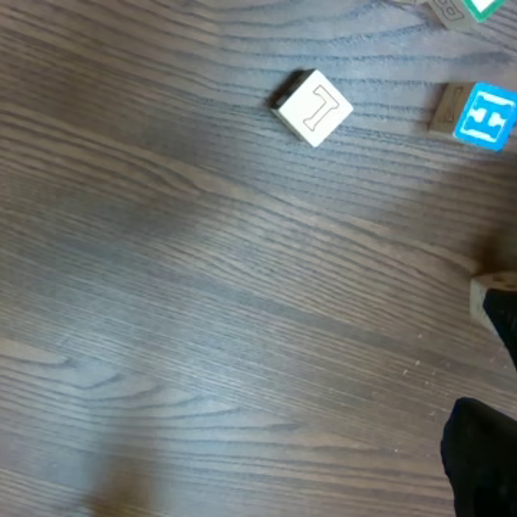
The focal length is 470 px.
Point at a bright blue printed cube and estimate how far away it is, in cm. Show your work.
Location: (478, 109)
Opposite edges: (441, 102), (513, 125)
Apparent span = sqrt((513 - 441)**2 + (125 - 102)**2) = 76 px
Real span ~ 4.0 cm
Depth = focal length * real span / apparent span = 470 * 4.0 / 76 = 24.7 cm
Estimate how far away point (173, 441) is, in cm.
36.8
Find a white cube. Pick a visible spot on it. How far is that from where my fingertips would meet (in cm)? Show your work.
Where the fingertips would meet: pixel (190, 424), depth ~ 9.5 cm
White cube: pixel (313, 108), depth ~ 25.3 cm
Ahead = object depth - fingertip depth = 25.3 - 9.5 = 15.8 cm
Right of the fingertips ~ 6.5 cm
Down from the fingertips ~ -11.6 cm
Distance = sqrt(ahead**2 + right**2 + down**2) = sqrt(15.8**2 + 6.5**2 + (-11.6)**2) = 20.7 cm
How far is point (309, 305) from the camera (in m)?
0.327
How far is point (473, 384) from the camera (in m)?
0.348
